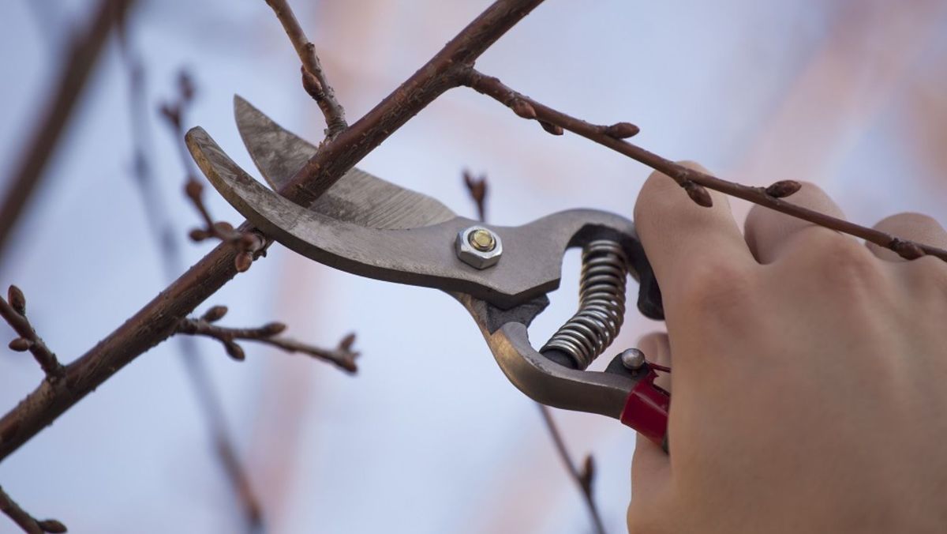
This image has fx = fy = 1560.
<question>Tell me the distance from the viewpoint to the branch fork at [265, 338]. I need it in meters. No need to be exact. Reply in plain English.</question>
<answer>Looking through the camera, the branch fork at [265, 338] is about 0.47 m away.</answer>
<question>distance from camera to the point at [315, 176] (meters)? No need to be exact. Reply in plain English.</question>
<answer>Looking through the camera, the point at [315, 176] is about 0.42 m away.</answer>
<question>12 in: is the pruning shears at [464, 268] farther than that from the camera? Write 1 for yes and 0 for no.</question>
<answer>1</answer>
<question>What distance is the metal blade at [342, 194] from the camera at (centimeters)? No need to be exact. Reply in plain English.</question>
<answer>In camera coordinates, the metal blade at [342, 194] has a depth of 46 cm.</answer>
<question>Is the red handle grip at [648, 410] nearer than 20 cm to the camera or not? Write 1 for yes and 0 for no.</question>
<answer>0</answer>
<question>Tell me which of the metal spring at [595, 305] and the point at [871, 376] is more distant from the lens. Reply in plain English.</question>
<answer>Depth comparison of the metal spring at [595, 305] and the point at [871, 376]: the farther is the metal spring at [595, 305].</answer>
